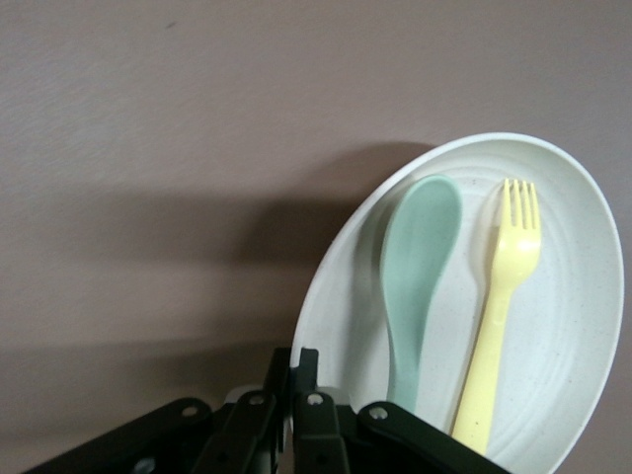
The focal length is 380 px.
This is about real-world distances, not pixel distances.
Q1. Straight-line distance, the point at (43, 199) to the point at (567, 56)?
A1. Approx. 271 millimeters.

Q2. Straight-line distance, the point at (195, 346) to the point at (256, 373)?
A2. Approx. 32 millimeters.

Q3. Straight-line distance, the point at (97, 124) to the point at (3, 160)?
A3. Approx. 34 millimeters.

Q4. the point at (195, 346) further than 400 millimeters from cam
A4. No.

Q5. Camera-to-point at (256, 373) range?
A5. Approx. 179 millimeters.

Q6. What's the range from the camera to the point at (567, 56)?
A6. Approx. 217 millimeters.

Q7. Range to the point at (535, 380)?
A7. Approx. 215 millimeters.

